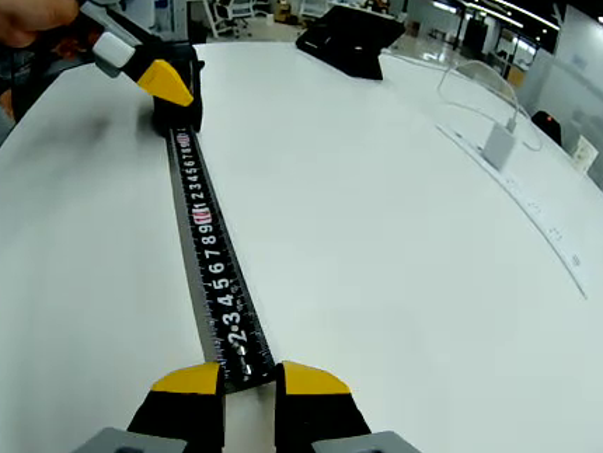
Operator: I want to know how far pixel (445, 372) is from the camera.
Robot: 14.4 centimetres
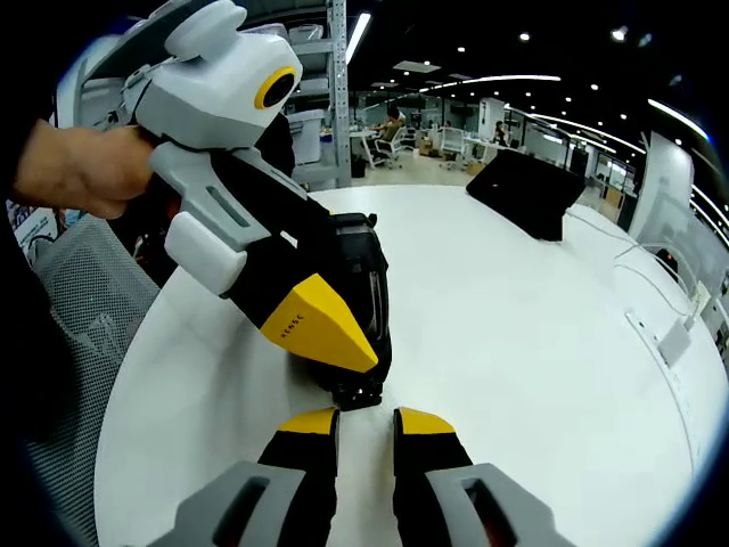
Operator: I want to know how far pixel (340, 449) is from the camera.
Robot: 11.6 centimetres
